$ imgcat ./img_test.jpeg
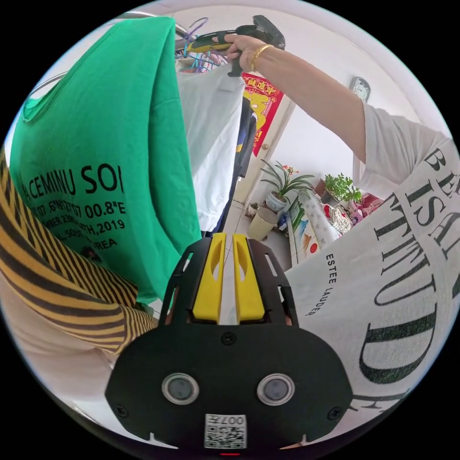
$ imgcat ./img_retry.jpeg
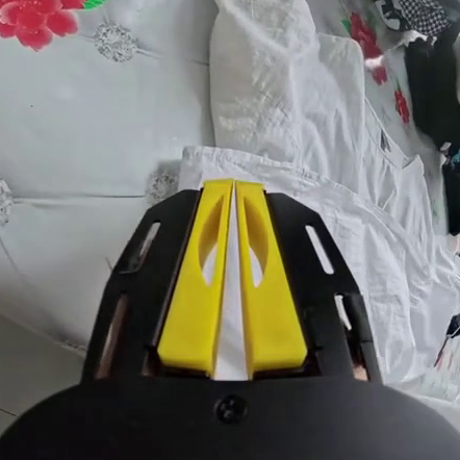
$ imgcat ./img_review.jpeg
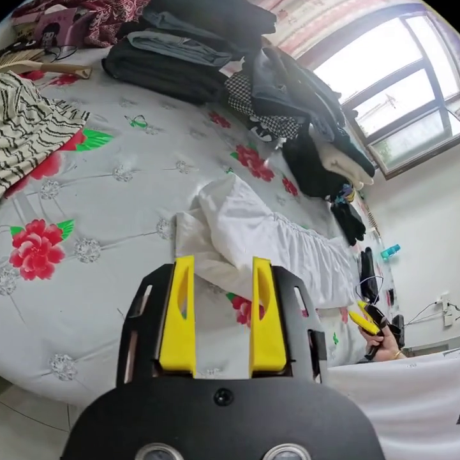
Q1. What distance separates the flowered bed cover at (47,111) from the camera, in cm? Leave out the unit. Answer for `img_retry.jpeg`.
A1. 14.6

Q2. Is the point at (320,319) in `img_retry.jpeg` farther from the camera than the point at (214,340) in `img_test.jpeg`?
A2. Yes.

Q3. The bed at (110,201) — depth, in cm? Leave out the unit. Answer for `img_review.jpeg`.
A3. 21.5

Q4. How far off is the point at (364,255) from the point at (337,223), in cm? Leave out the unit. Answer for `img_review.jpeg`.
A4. 22.1

